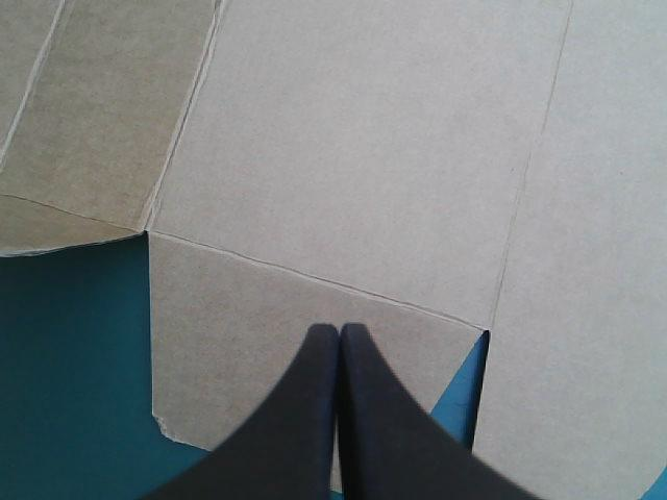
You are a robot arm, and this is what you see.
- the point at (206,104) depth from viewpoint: 27.7 centimetres
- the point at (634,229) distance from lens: 26.2 centimetres
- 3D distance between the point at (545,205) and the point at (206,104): 18.5 centimetres
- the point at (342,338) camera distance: 10.9 centimetres
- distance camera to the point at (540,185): 26.7 centimetres
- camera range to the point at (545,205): 26.5 centimetres
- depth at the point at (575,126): 27.0 centimetres
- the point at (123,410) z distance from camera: 24.7 centimetres
